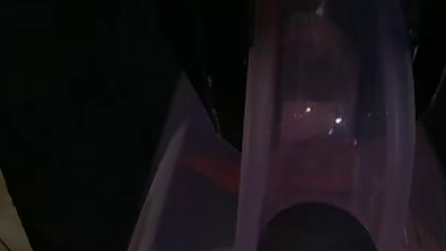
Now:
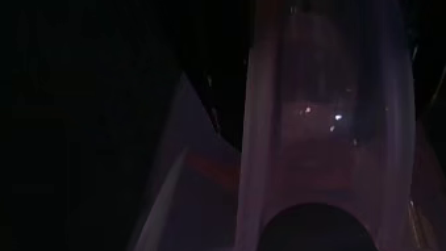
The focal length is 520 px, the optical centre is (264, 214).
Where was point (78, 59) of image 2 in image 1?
[157, 61]
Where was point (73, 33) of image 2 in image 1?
[150, 36]
